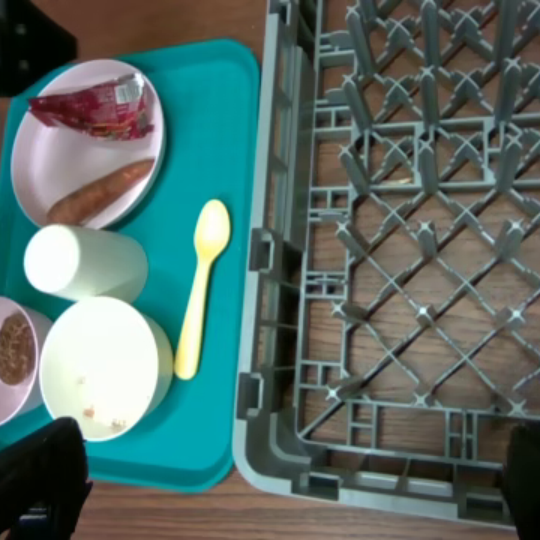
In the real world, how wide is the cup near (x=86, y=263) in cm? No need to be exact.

6

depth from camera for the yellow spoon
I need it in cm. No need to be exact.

44

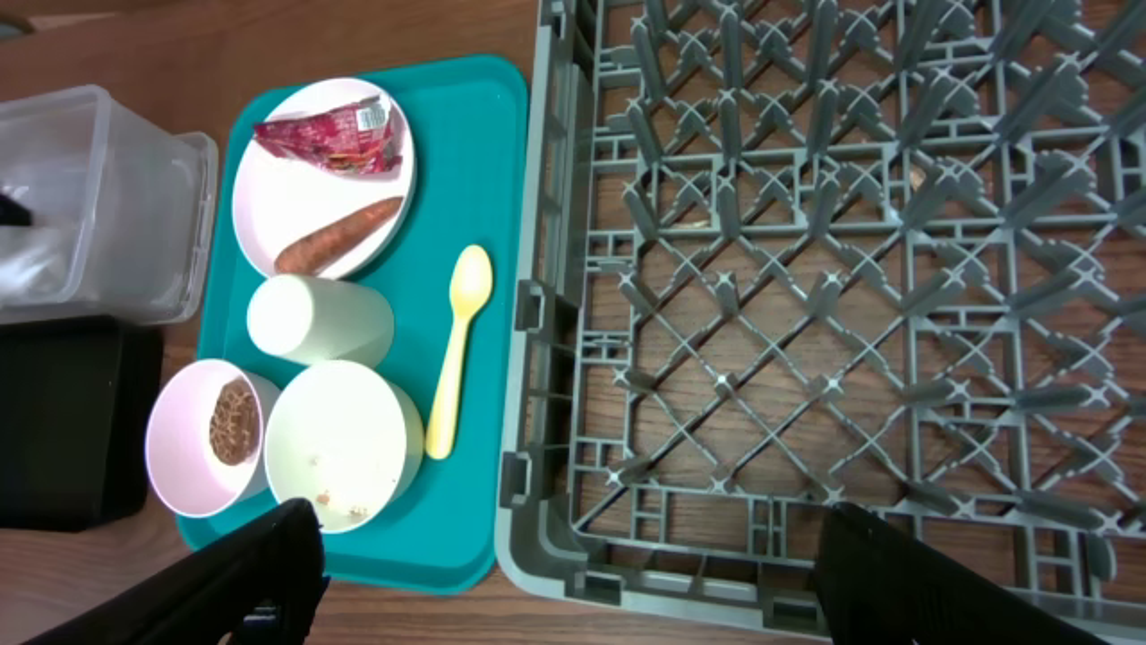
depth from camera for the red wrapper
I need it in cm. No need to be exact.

48

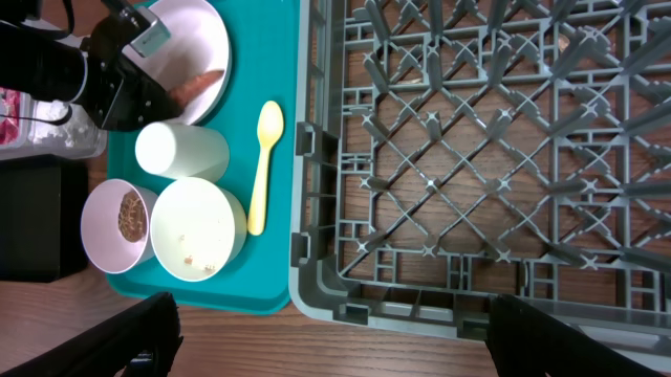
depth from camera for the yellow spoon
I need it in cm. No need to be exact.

40

